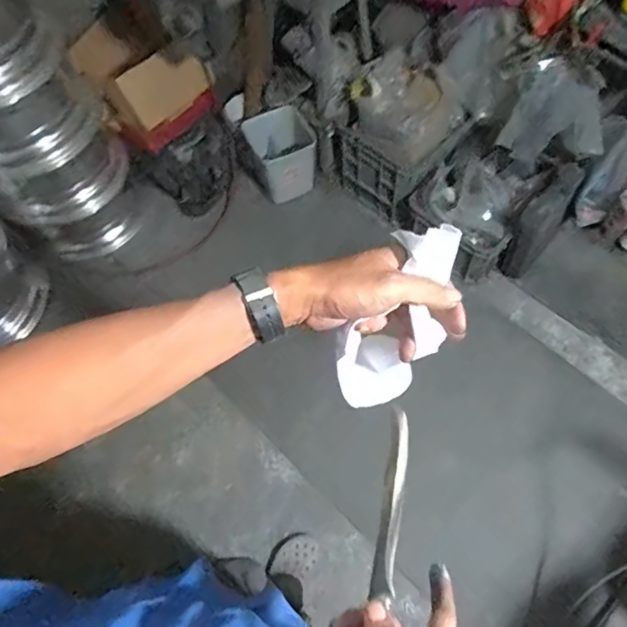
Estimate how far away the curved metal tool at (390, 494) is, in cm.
42.8
